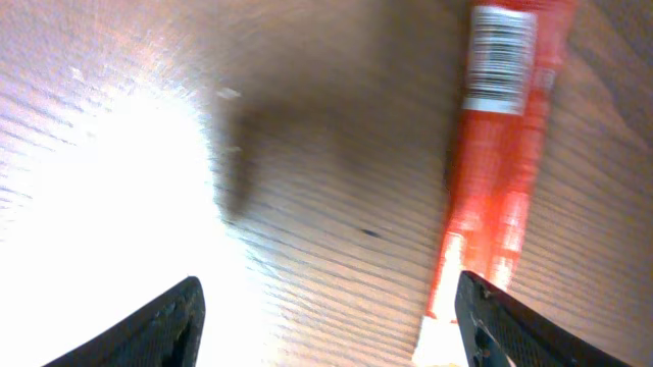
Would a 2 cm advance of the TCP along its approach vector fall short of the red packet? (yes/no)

Yes.

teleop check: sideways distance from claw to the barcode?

6.0 cm right.

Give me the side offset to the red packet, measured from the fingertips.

6.5 cm right.

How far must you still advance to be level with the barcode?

4.8 cm.

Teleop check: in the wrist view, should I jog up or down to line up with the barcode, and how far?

6.6 cm up.

